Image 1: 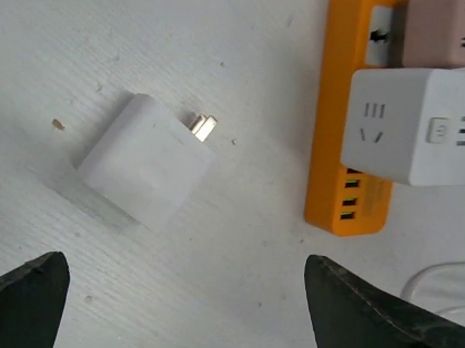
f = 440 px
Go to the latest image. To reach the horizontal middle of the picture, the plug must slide right.
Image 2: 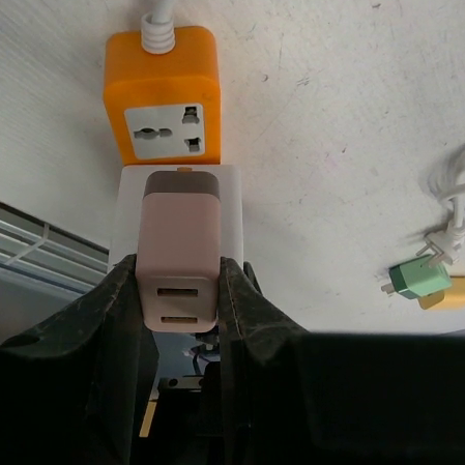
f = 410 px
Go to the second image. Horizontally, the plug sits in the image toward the right.
